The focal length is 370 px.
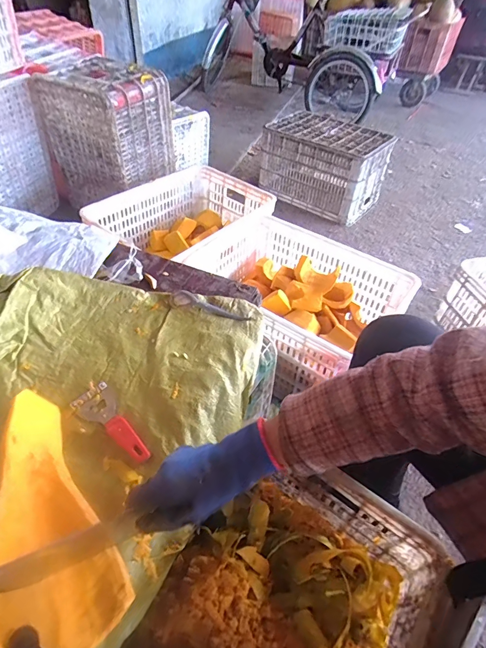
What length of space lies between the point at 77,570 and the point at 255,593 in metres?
0.336

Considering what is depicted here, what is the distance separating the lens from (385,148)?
5.104 ft

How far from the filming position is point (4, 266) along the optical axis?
0.771 meters

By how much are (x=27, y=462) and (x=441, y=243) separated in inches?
68.25

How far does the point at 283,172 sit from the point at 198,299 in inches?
49.93

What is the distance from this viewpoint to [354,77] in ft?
6.998

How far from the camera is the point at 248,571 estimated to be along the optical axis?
63.3cm

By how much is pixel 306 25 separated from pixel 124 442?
270.1cm

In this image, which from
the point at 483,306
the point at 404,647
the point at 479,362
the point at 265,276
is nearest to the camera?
the point at 479,362

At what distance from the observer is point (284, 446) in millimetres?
402

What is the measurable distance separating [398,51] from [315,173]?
1.074m

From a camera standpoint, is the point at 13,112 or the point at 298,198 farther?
the point at 298,198

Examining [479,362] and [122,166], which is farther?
[122,166]

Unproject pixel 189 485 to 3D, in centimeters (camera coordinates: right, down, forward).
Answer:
(-5.7, 17.2, 39.1)

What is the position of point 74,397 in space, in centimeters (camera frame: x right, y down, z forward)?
(-26.3, 11.4, 57.2)

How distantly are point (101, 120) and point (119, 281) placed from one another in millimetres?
746

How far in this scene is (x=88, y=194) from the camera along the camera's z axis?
4.878ft

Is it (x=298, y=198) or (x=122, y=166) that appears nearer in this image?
(x=122, y=166)

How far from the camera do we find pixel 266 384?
0.795 m

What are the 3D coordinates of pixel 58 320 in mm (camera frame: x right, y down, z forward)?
(-340, -7, 674)

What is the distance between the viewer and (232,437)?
0.424 meters

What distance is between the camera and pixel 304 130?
1637 millimetres

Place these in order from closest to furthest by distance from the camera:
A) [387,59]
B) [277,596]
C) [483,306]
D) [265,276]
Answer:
[277,596]
[483,306]
[265,276]
[387,59]
